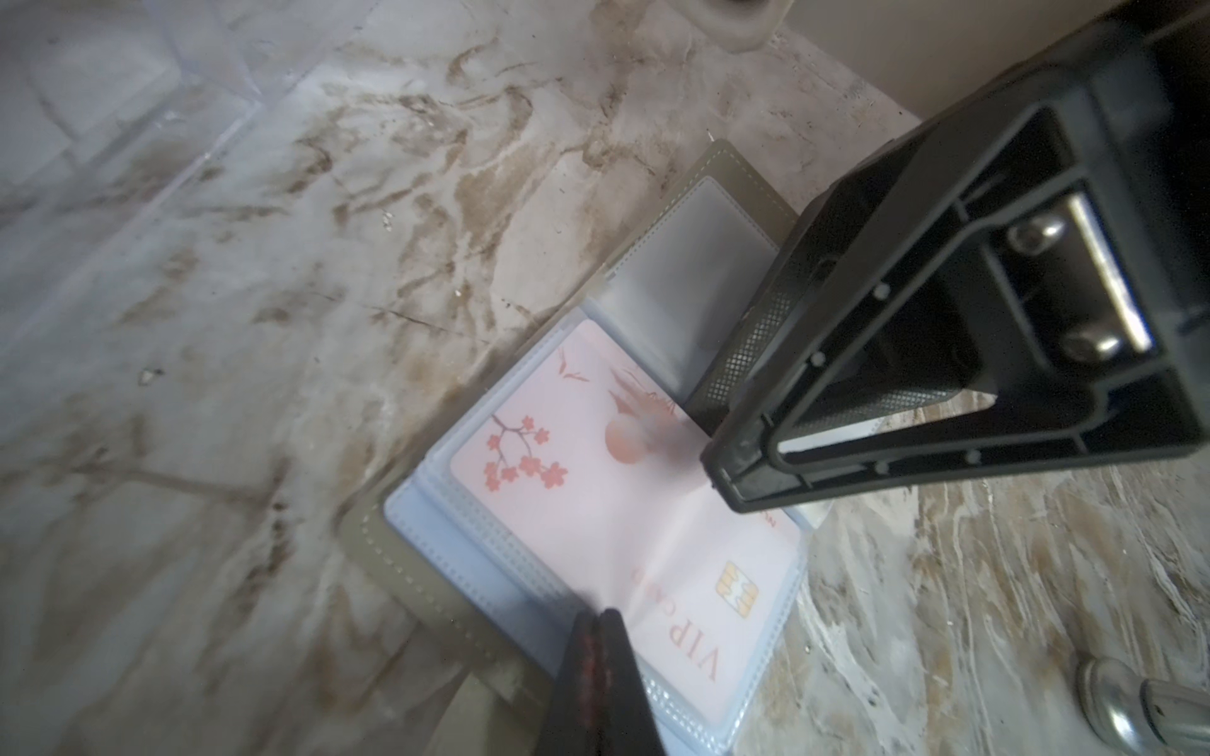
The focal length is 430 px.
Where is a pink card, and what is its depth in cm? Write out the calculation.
Pixel: (581, 465)
Opposite edges: (515, 391), (761, 631)
Size in pixels = √((761 - 515)² + (631 - 391)²) = 344 px
True size ≈ 8.5 cm
Distance = focal length × true size / size in pixels = 430 × 8.5 / 344 = 10.6 cm
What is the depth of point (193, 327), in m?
0.094
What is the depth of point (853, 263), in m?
0.082
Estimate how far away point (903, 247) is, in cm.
7.2
